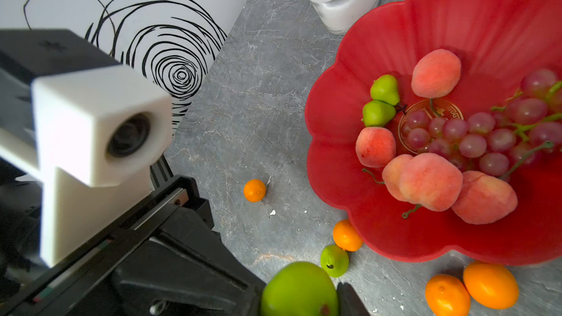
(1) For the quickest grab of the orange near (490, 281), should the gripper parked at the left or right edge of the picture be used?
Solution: right
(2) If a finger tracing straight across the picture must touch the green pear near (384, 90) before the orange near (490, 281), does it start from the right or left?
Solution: left
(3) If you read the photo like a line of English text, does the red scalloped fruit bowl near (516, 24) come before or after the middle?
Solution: after
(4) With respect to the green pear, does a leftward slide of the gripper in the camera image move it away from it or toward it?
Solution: away from it
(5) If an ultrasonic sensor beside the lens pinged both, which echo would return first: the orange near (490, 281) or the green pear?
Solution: the orange
